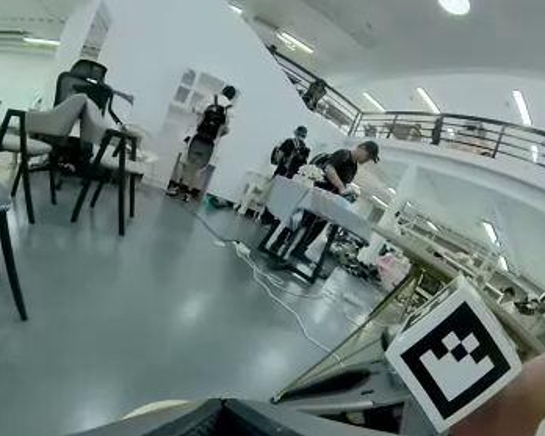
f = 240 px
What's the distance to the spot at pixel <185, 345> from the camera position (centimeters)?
Estimated at 78.7 cm.
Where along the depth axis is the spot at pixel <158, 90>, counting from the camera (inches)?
The spot at pixel <158, 90> sits about 141.1 in away.
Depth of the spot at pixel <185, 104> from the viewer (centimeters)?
Depth: 382.5 cm.
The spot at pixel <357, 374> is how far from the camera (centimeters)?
Close to 18.7 cm.
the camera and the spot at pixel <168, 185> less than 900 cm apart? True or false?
True
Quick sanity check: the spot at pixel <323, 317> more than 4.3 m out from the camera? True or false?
False
